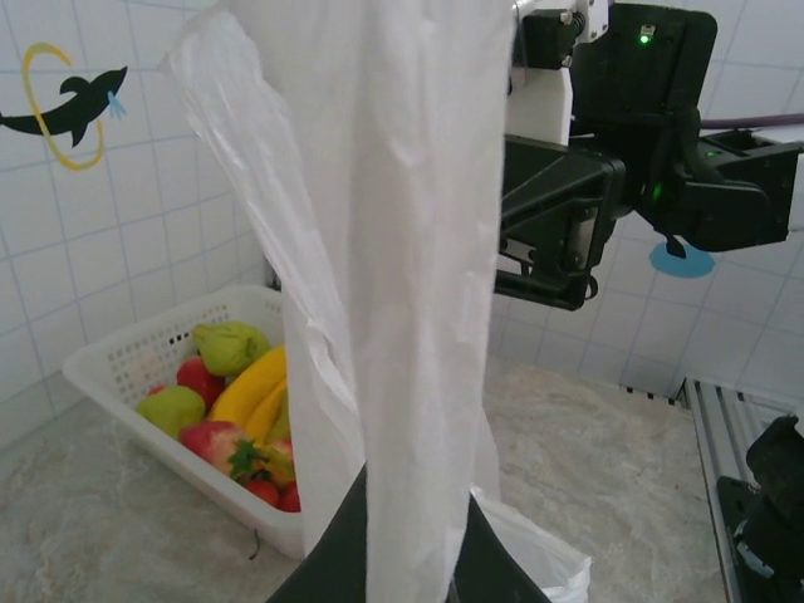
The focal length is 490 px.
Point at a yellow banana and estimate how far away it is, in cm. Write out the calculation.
Position in the image: (235, 405)
Endpoints: (238, 377), (264, 398)
Span in the image = sqrt((264 - 238)**2 + (398 - 377)**2) = 33 px
Real span ~ 3.8 cm
Depth = focal length * real span / span in the image = 490 * 3.8 / 33 = 56.4 cm
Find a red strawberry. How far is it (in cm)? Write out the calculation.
Position in the image: (219, 442)
Endpoints: (195, 425), (253, 465)
Span in the image = sqrt((253 - 195)**2 + (465 - 425)**2) = 70 px
Real span ~ 6.2 cm
Depth = focal length * real span / span in the image = 490 * 6.2 / 70 = 43.4 cm
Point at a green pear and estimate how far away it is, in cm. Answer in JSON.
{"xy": [173, 408], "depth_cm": 50.7}
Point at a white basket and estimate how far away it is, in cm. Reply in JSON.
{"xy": [116, 369], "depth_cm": 54.7}
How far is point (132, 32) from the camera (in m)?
0.577
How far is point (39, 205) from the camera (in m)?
0.527
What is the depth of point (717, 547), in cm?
49.4
